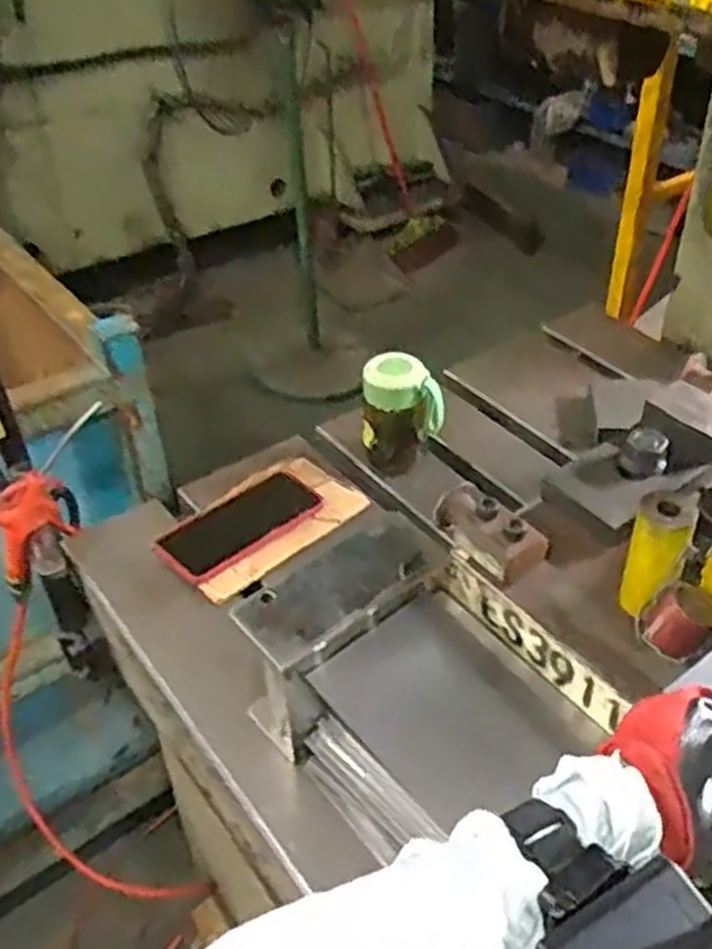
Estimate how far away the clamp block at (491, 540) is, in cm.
67.5
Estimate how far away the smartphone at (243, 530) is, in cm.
88.0
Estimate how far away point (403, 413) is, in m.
0.91
